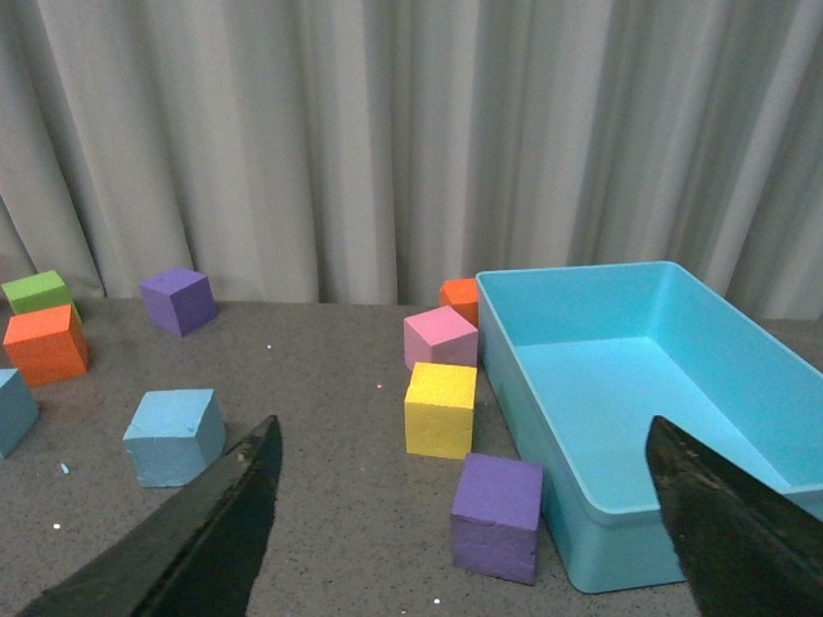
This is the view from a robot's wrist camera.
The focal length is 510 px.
Sideways and up-down adjustment to point the claw at the free block at (x=175, y=433) in cm? Round it.
20 cm left / 22 cm down
Moving forward 13 cm along where it's aimed, does the hand stay short of the free block at (x=175, y=433)? Answer yes or no.
yes
